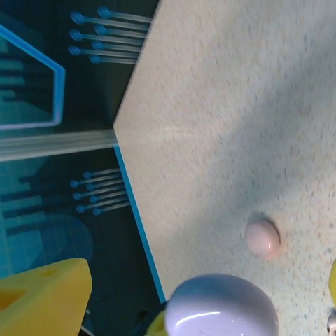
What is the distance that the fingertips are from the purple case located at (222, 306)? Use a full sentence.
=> The distance from the fingertips to the purple case located at (222, 306) is 2.1 cm.
